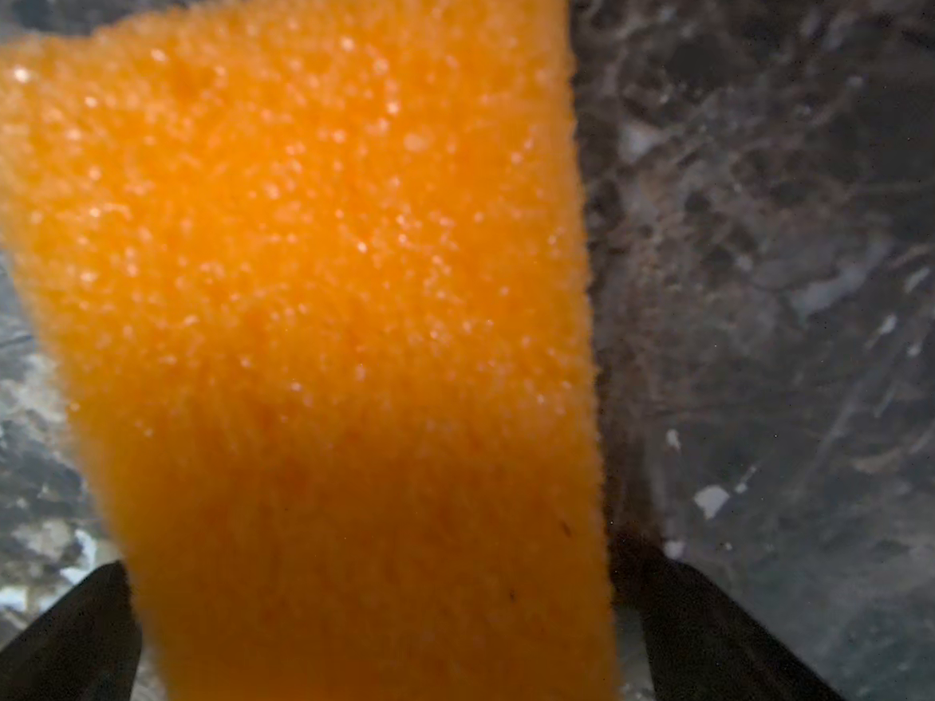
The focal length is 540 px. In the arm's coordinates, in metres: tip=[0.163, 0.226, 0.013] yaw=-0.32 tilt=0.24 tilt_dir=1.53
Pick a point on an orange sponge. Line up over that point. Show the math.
Orange sponge: at (293, 289)
Where the gripper would land: (386, 574)
Offset right in the picture ≈ -0.013 m
Offset up in the picture ≈ 0.053 m
Picture right, in the arm's axes = (cos(yaw), sin(yaw)) = (cos(-0.32), sin(-0.32)) = (0.949, -0.315)
Picture up, in the arm's axes = (-sin(yaw), cos(yaw)) = (0.315, 0.949)
Move = offset right × picture right + offset up × picture up = -0.013 × (0.949, -0.315) + 0.053 × (0.315, 0.949) = (0.004, 0.054) m
Target = tip + move = (0.163, 0.226) + (0.004, 0.054) = (0.167, 0.280) m
Length of the move = √(0.004² + 0.054²) = 0.054 m
Lined up before the move (within 0.02 m)? 0.054 ≥ 0.02, so no
